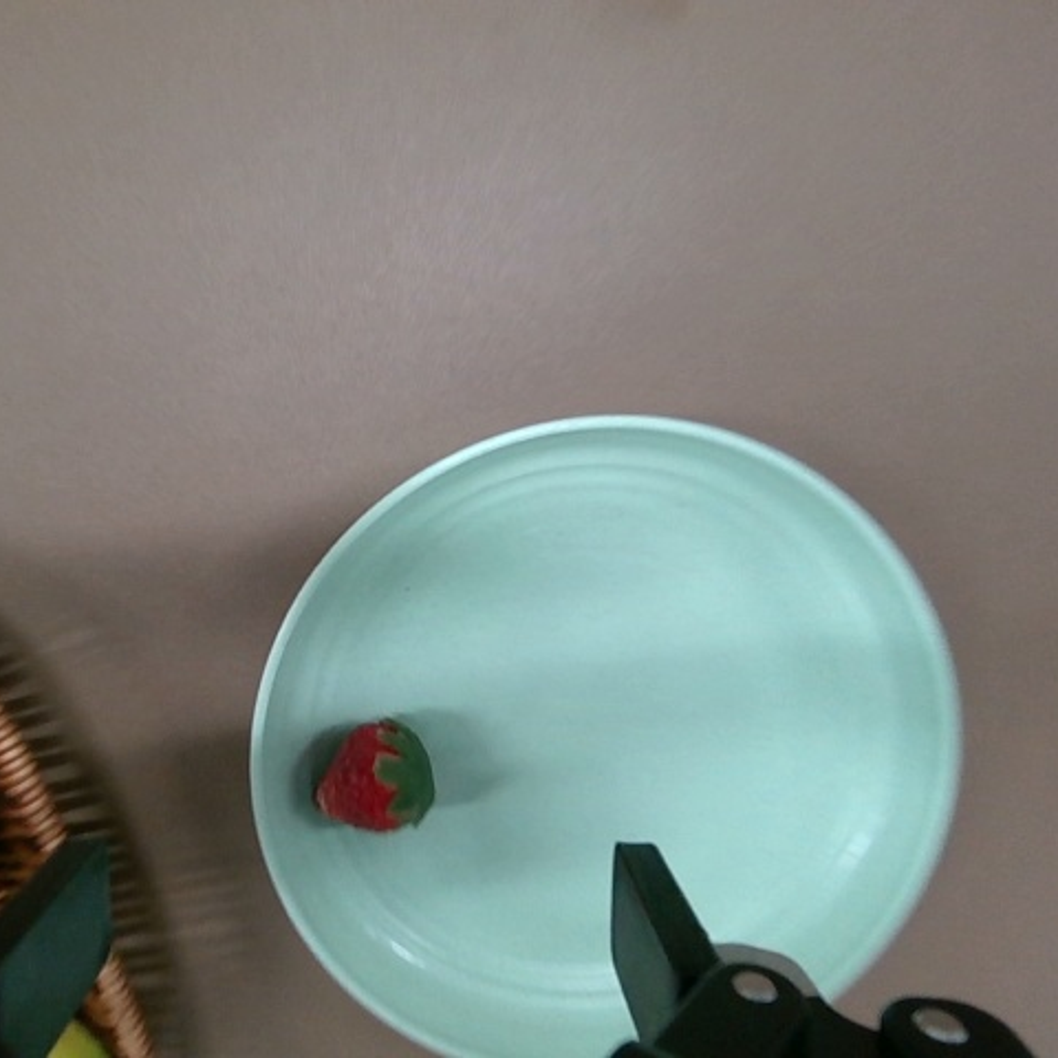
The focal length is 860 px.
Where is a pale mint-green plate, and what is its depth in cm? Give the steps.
Position in the image: (642, 633)
Endpoints: (258, 823), (942, 642)
Apparent size = sqrt((942 - 258)^2 + (823 - 642)^2) = 708 px
Real size ≈ 19.6 cm
Distance = focal length * real size / apparent size = 860 * 19.6 / 708 = 23.8 cm
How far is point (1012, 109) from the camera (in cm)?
23.6
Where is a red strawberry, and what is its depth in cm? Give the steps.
Position in the image: (378, 783)
Endpoints: (357, 825), (410, 730)
Apparent size = sqrt((410 - 357)^2 + (825 - 730)^2) = 109 px
Real size ≈ 3.0 cm
Distance = focal length * real size / apparent size = 860 * 3.0 / 109 = 23.7 cm
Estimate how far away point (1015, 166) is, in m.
0.238
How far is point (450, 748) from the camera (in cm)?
25.9
